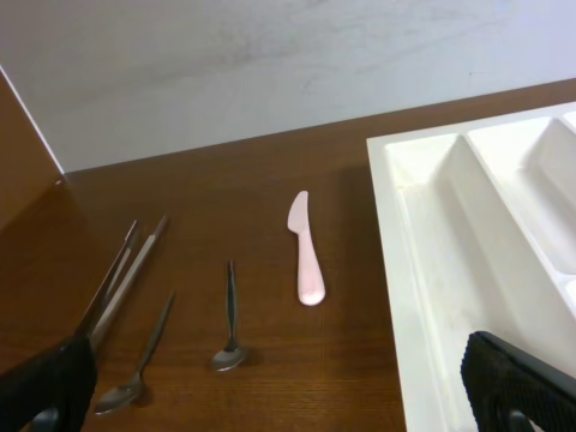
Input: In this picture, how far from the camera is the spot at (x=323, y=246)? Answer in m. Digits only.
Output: 0.364
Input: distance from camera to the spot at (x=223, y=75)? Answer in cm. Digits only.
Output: 56.0
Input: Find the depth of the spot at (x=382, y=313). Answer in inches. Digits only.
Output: 11.3
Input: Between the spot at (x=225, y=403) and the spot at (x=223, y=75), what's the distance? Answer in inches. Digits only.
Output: 17.7
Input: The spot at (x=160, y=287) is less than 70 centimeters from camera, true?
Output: Yes.
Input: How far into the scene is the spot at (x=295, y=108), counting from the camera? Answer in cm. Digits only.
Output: 57.9
